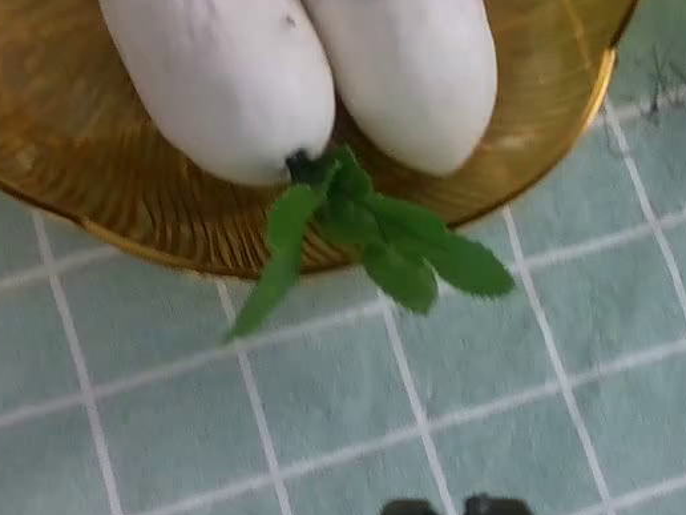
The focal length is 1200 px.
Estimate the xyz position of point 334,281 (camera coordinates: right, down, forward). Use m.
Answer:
(-0.003, 0.008, 0.380)

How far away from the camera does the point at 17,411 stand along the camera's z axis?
368 millimetres

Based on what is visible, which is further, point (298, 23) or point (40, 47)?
point (40, 47)

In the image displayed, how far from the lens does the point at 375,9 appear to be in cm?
35.7

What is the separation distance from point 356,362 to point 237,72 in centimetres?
9.7

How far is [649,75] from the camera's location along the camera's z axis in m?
0.403

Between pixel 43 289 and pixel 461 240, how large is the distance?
0.434 ft

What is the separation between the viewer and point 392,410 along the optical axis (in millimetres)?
372

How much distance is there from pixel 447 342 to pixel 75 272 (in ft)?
0.386

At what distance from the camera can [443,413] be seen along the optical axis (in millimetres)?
372

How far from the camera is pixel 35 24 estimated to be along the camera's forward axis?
397 mm

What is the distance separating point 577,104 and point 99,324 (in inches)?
6.37

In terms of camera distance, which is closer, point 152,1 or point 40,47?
point 152,1

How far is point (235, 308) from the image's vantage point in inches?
14.84

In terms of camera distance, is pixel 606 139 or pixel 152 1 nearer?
pixel 152 1

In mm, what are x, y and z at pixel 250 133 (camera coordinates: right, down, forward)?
(-26, -35, 343)

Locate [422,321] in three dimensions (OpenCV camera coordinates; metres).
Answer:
(0.025, 0.020, 0.380)

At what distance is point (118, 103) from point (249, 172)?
0.062 m

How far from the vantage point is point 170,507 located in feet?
1.186

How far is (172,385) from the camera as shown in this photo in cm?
37.1

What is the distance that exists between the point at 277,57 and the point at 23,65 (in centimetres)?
9.5
